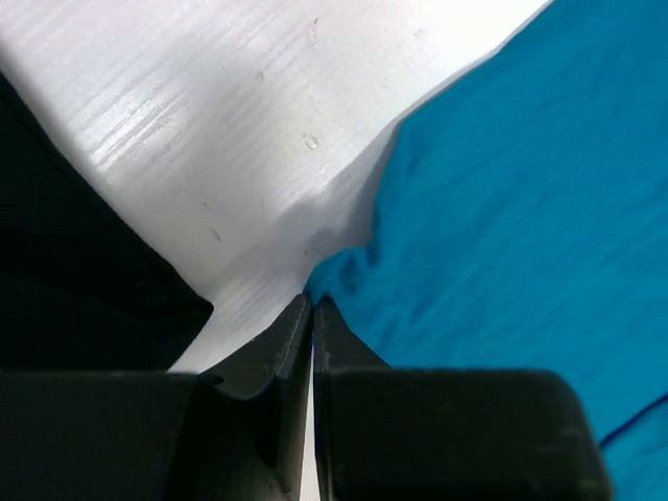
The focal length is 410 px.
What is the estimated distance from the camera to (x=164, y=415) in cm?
3.2

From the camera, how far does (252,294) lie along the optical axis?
169 millimetres

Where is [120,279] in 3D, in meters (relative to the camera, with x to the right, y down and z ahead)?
(-0.071, 0.008, 0.138)

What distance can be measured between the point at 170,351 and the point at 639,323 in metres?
0.237

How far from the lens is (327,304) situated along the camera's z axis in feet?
0.424

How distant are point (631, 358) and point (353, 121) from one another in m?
0.206

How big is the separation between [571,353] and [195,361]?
0.623 feet

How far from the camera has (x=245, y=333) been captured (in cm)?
17.4

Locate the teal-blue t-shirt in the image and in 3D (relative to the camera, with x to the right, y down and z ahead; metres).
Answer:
[522, 209], at (0.087, -0.022, 0.183)

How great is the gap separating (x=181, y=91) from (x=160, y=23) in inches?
0.81

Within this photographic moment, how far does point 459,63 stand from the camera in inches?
6.11

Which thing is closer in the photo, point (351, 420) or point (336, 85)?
point (351, 420)

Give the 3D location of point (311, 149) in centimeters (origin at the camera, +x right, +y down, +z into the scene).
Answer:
(-0.7, -4.0, 15.4)

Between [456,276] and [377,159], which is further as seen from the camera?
[456,276]

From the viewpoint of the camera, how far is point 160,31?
130 mm

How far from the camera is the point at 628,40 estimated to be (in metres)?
0.166

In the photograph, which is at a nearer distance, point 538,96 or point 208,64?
point 208,64

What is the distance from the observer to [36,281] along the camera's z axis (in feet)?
0.440
